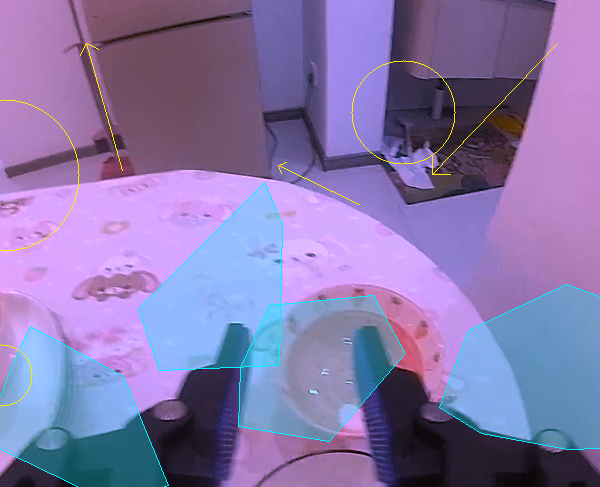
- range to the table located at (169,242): 423 millimetres.
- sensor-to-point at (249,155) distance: 1458 millimetres.
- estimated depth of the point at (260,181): 490 millimetres.
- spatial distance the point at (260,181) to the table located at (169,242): 139 millimetres.
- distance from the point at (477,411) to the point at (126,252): 384 millimetres.
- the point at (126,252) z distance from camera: 413 millimetres.
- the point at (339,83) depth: 1375 millimetres.
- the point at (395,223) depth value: 1453 millimetres.
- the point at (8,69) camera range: 1361 millimetres.
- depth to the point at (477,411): 283 millimetres.
